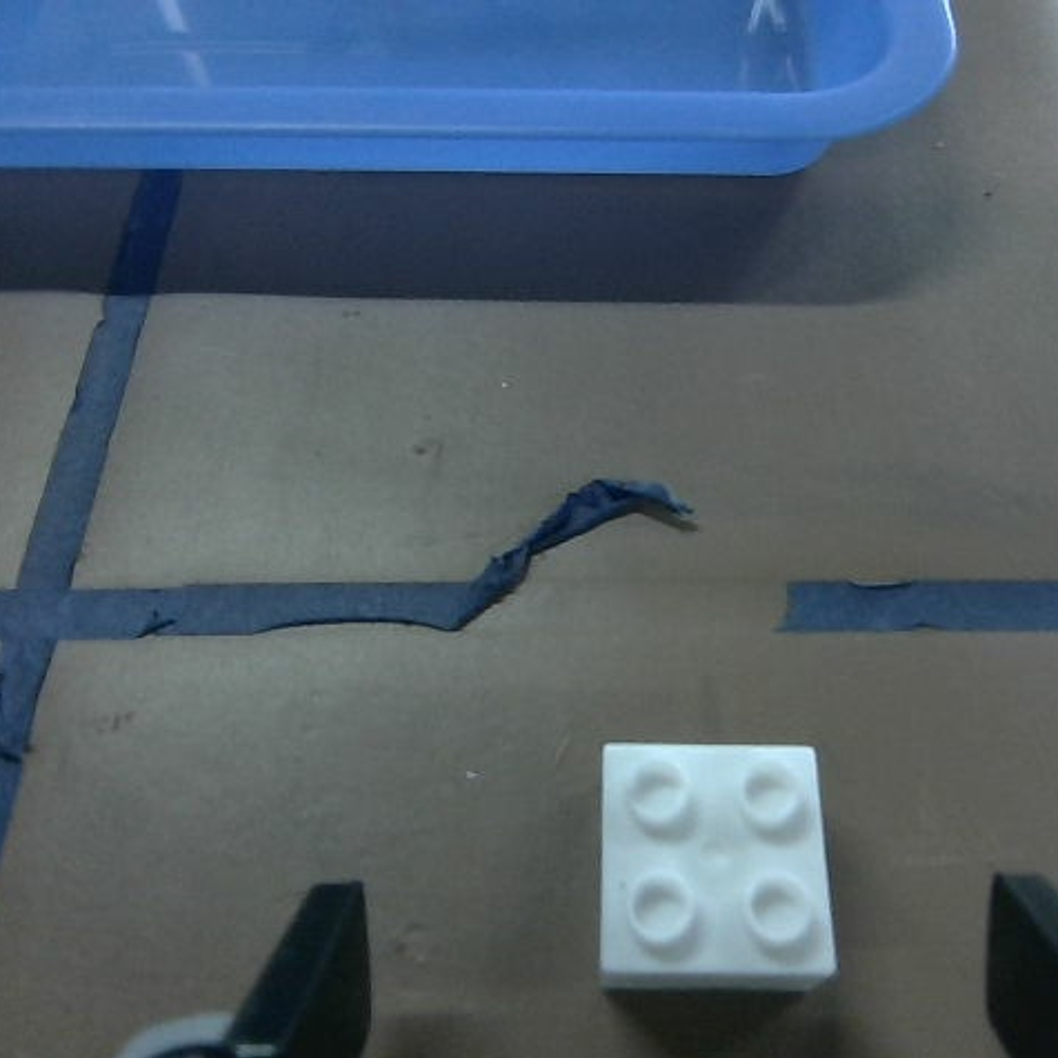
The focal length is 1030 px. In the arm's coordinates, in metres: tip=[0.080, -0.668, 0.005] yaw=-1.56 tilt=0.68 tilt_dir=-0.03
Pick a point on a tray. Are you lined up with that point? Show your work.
Tray: at (514, 72)
Going straight down, the gripper lands at: (671, 905)
Gap right in the picture ≈ -0.030 m
Gap up in the picture ≈ 0.201 m
Picture right, in the arm's axes = (cos(yaw), sin(yaw)) = (cos(-1.56), sin(-1.56)) = (0.011, -1.000)
Picture up, in the arm's axes = (-sin(yaw), cos(yaw)) = (1.000, 0.011)
Move = gap right * picture right + gap up * picture up = -0.030 * (0.011, -1.000) + 0.201 * (1.000, 0.011) = (0.201, 0.032) m
Target = tip + move = (0.080, -0.668) + (0.201, 0.032) = (0.281, -0.636) m
Distance to move = sqrt(0.201^2 + 0.032^2) = 0.204 m
Lined up (within 0.02 m)? 0.204 >= 0.02, so no
